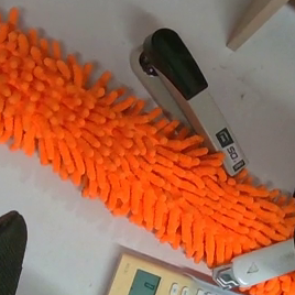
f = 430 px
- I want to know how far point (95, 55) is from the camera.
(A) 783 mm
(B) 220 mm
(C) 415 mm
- (C) 415 mm
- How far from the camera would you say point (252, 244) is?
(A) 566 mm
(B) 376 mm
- (B) 376 mm
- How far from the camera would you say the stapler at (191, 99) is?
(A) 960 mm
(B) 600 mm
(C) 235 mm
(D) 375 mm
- (D) 375 mm
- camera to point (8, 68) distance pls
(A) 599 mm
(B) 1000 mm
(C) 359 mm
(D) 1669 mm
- (C) 359 mm
